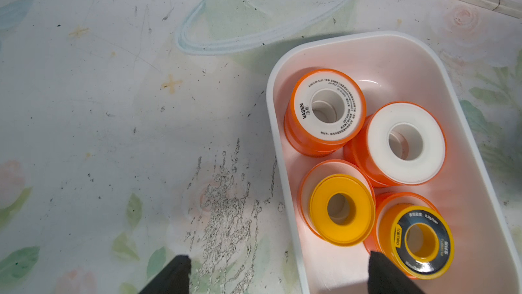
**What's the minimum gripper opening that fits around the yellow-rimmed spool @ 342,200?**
2.3 in

